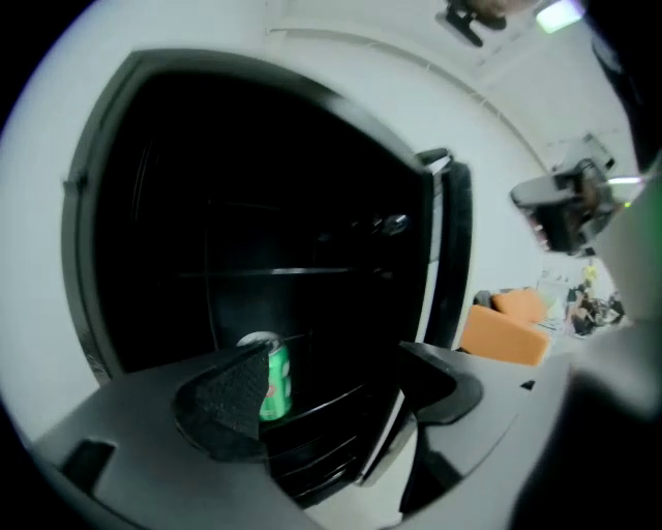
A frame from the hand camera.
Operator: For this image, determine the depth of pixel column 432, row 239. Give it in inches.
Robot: 8.0 in.
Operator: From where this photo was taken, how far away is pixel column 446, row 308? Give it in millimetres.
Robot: 215 mm.
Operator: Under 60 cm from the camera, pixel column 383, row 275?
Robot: Yes.
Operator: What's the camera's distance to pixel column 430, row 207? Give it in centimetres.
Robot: 19.6 cm.
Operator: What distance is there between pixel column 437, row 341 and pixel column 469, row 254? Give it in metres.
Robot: 0.154 m.
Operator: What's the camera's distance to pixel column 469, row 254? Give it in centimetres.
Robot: 18.7 cm.
